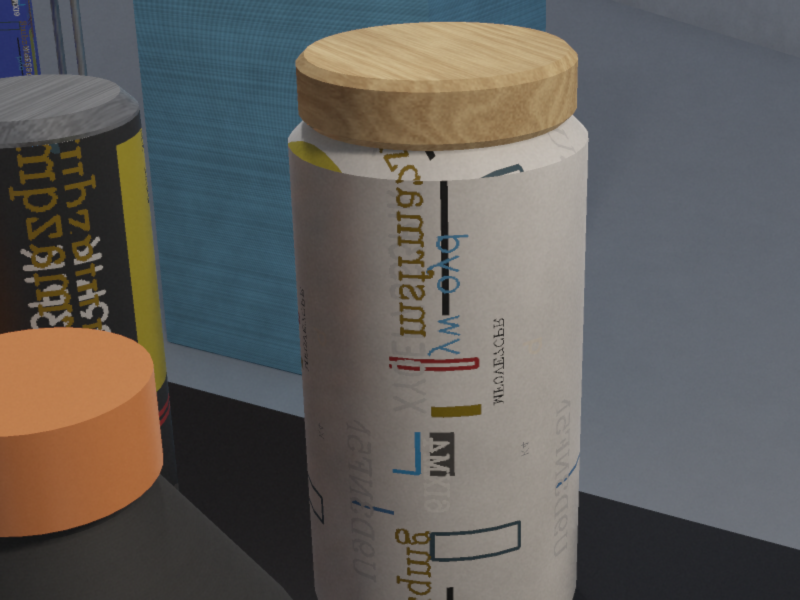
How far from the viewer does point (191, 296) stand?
2.05 metres

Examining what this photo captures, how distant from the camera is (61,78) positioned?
343 mm

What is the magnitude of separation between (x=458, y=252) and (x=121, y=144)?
87 mm

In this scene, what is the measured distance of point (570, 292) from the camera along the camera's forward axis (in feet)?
1.02

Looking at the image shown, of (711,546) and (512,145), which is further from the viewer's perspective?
(711,546)

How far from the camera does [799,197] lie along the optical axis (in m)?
2.67

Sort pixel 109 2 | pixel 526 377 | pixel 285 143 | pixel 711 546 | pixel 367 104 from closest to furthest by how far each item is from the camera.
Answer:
pixel 367 104 < pixel 526 377 < pixel 711 546 < pixel 285 143 < pixel 109 2

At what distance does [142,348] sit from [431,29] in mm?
174

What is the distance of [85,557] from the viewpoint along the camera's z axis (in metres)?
0.16

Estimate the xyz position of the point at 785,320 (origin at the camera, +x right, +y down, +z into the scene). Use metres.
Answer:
(0.600, 0.032, 2.133)

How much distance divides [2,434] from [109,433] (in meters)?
0.01

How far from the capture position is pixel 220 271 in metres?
2.00

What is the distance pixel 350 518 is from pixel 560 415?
0.182ft

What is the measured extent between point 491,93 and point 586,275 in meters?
2.07

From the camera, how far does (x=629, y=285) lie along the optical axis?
2.28 m

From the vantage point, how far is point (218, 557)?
0.581ft

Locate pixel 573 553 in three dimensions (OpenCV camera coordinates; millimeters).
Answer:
(44, 64, 345)

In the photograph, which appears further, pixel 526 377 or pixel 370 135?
pixel 526 377

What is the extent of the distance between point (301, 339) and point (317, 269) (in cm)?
2.6

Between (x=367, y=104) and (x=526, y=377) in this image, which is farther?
(x=526, y=377)

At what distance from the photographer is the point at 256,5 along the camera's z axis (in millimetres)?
1805

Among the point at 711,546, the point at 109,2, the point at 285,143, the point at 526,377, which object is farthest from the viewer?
the point at 109,2

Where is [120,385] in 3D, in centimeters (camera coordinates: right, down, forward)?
(-3.3, 1.0, 16.3)
